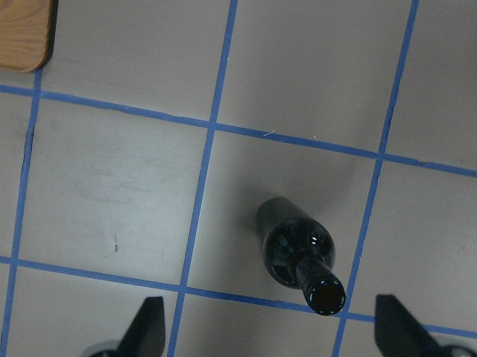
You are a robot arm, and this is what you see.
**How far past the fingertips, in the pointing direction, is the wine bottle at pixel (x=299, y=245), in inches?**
Around 6.2 in to go.

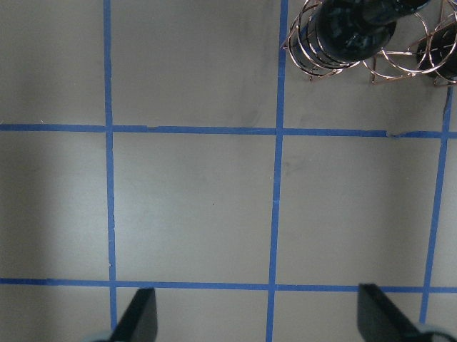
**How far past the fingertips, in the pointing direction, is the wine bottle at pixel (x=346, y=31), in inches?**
Around 5.6 in to go.

